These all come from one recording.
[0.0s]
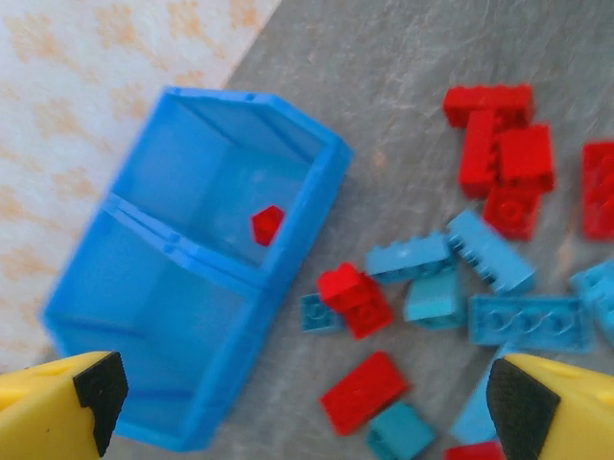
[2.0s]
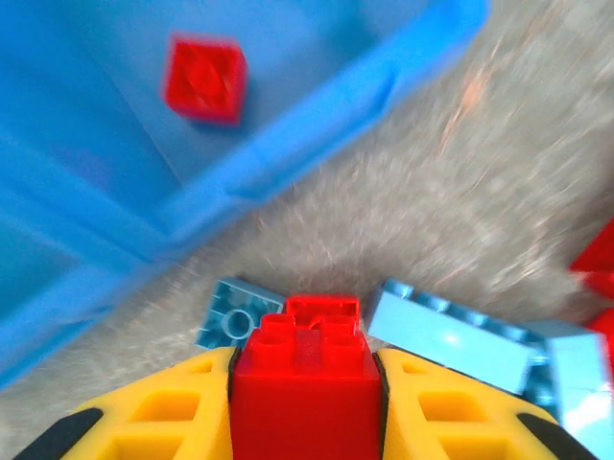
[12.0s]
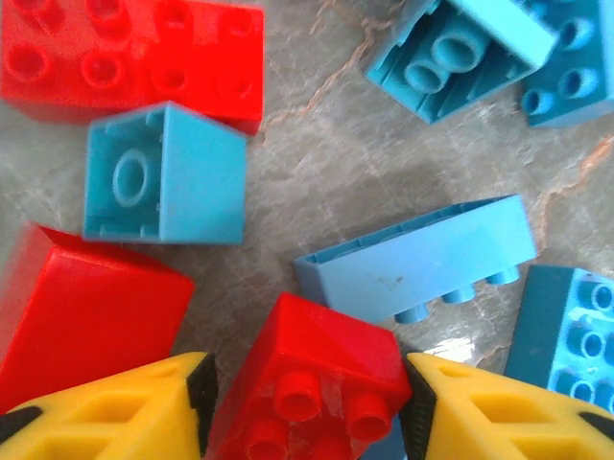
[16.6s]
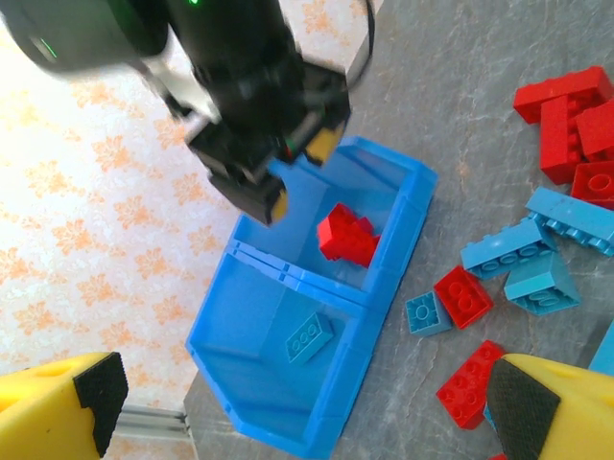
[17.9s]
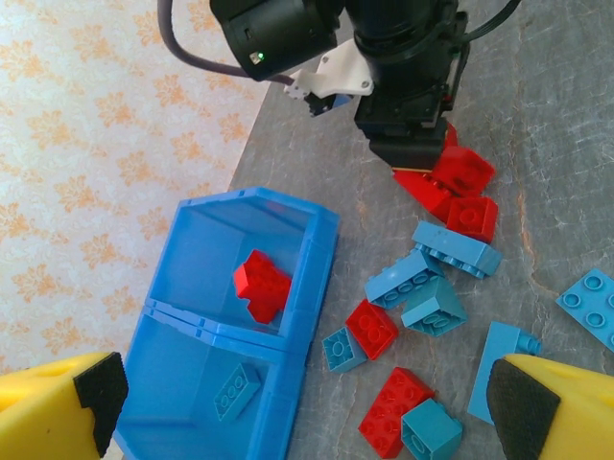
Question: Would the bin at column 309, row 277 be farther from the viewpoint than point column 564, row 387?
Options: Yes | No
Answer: Yes

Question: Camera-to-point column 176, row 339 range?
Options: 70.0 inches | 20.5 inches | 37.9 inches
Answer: 20.5 inches

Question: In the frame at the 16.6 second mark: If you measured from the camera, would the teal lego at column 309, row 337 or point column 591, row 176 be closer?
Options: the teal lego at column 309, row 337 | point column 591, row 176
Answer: point column 591, row 176

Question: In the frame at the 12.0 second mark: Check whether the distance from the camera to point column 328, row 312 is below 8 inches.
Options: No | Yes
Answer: Yes

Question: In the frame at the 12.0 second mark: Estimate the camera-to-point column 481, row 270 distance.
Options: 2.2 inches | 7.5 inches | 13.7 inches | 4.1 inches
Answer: 4.1 inches

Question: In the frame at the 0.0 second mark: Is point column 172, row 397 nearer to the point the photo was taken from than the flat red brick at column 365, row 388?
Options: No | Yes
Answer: No

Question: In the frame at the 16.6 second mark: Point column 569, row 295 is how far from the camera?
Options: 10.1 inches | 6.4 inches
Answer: 10.1 inches

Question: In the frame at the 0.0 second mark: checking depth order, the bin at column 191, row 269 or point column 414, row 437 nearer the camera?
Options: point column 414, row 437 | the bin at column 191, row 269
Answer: point column 414, row 437

